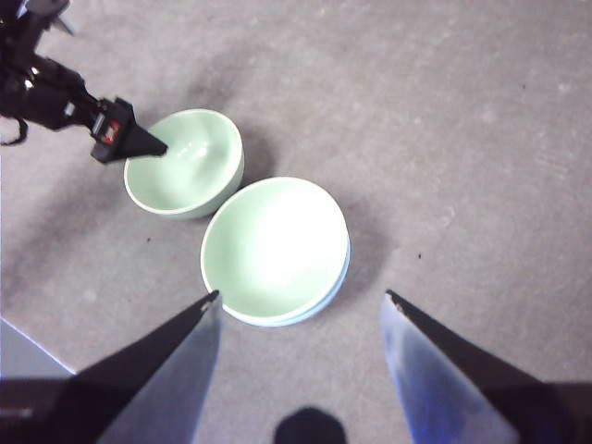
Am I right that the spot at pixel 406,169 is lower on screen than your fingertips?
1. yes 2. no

2.

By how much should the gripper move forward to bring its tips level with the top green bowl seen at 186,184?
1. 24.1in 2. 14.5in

2.

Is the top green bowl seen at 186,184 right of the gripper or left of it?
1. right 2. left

2.

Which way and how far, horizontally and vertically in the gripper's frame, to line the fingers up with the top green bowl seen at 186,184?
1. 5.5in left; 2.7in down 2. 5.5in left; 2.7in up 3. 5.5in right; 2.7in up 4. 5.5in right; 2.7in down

1.

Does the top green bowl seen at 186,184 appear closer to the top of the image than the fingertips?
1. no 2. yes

2.

